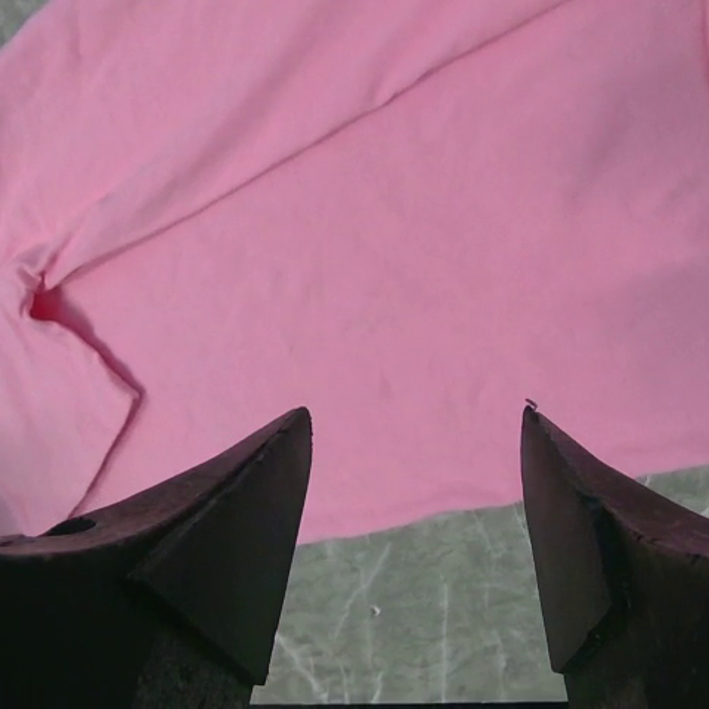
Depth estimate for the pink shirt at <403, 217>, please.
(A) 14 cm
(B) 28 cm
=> B
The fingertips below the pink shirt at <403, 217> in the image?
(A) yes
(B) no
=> A
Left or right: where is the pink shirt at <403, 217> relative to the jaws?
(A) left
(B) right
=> A
